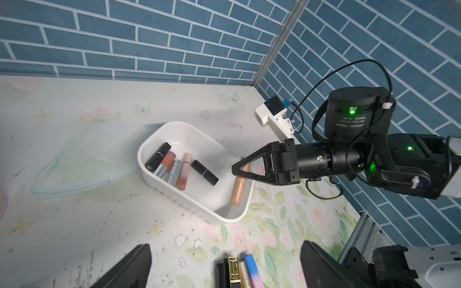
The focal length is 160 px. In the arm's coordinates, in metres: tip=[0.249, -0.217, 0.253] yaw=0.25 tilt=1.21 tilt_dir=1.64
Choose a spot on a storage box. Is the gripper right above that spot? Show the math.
Storage box: at (190, 200)
Spot straight below the gripper: (162, 280)
Gap right in the image: about 0.015 m
Gap up in the image: about 0.108 m
Image right, in the arm's axes = (cos(yaw), sin(yaw)) = (cos(0.25), sin(0.25)) = (0.969, 0.247)
Image up, in the arm's axes = (-sin(yaw), cos(yaw)) = (-0.247, 0.969)
Move = gap right * image right + gap up * image up = 0.015 * (0.969, 0.247) + 0.108 * (-0.247, 0.969) = (-0.012, 0.108) m
Goal = tip + move = (0.249, -0.217) + (-0.012, 0.108) = (0.237, -0.109) m
Length of the move = sqrt((-0.012)^2 + 0.108^2) = 0.109 m
Lined up (within 0.02 m)? 0.109 >= 0.02, so no
